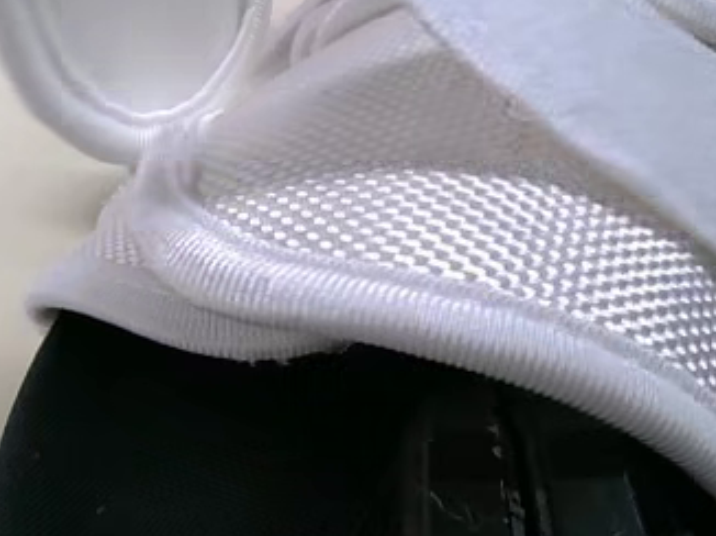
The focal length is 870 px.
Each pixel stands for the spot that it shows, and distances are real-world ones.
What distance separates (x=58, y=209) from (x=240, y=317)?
0.094 meters

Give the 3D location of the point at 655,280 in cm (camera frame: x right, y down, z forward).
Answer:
(2.5, 0.1, 7.2)

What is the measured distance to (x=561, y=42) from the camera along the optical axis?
0.253ft

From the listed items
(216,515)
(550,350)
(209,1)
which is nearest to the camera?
(550,350)

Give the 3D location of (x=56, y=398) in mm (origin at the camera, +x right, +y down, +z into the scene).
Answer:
(-36, 16, 104)

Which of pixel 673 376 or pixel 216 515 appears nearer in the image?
pixel 673 376

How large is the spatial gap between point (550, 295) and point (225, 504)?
0.146 feet

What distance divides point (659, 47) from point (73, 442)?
0.249 ft

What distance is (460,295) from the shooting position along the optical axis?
6.9 centimetres

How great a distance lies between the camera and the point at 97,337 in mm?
106

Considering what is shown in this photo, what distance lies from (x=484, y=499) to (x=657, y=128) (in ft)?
0.120

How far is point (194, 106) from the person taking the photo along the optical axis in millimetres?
151

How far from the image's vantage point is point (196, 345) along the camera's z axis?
8.6cm

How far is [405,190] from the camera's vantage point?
0.075m

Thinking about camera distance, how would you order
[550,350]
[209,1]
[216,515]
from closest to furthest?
[550,350]
[216,515]
[209,1]

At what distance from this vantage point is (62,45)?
4.96 inches

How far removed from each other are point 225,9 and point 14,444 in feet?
0.258

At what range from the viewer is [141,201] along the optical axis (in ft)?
0.285

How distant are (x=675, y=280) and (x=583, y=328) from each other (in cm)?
1.1

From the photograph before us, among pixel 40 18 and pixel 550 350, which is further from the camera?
pixel 40 18

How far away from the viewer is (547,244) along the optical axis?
71 mm

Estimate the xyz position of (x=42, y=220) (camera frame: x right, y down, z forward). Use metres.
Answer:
(-0.056, -0.008, 0.157)
